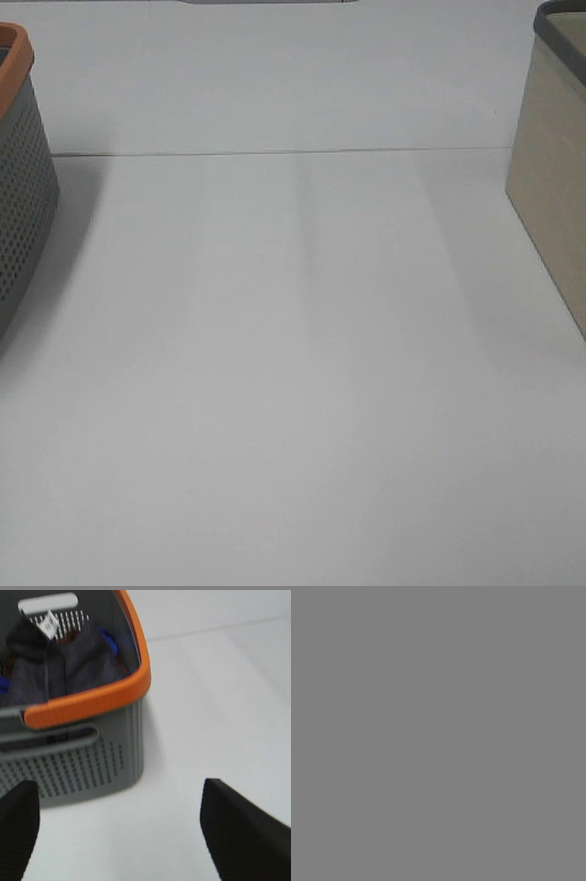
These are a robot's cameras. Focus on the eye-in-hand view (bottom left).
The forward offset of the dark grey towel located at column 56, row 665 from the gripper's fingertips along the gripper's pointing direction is 42 centimeters.
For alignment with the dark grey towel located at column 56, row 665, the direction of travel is left.
